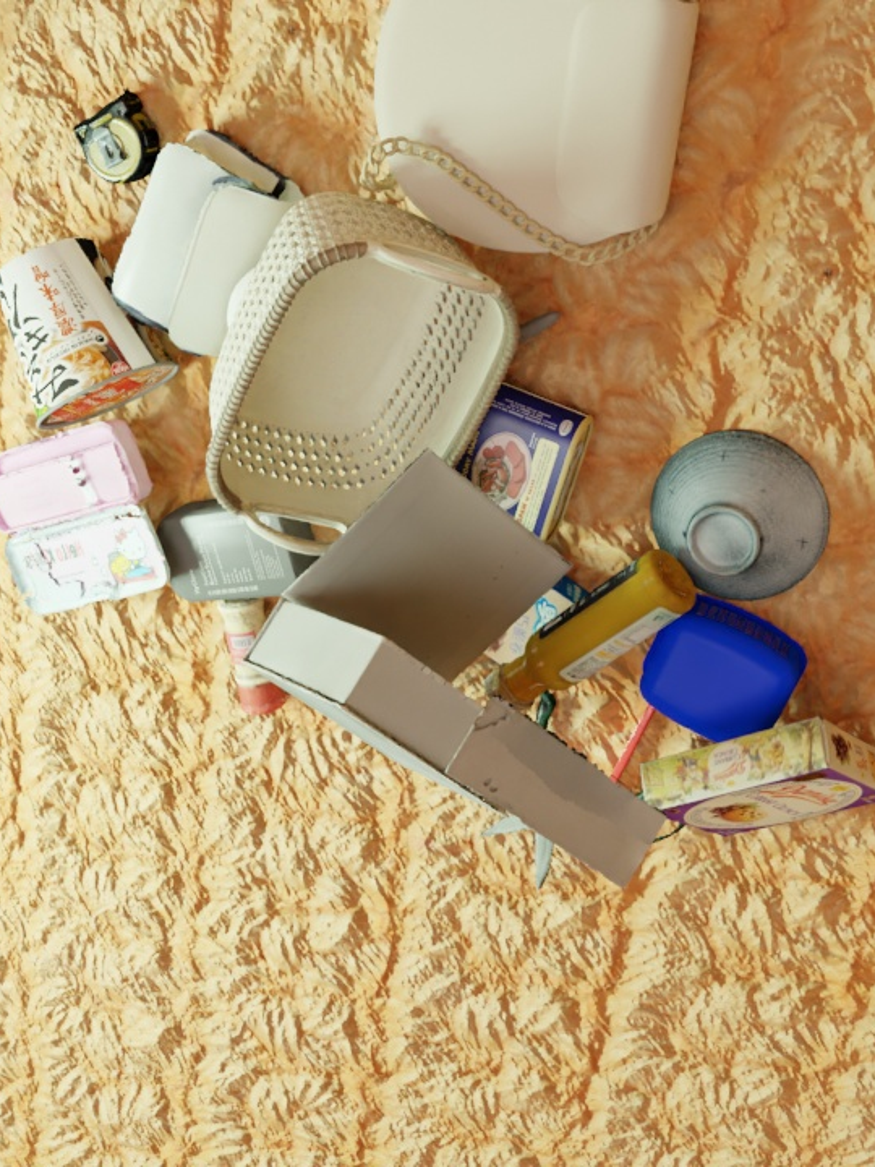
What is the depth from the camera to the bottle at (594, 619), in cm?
114.3
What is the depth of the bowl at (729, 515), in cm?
109.9
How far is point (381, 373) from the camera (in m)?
1.001
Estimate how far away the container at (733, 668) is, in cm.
114.0
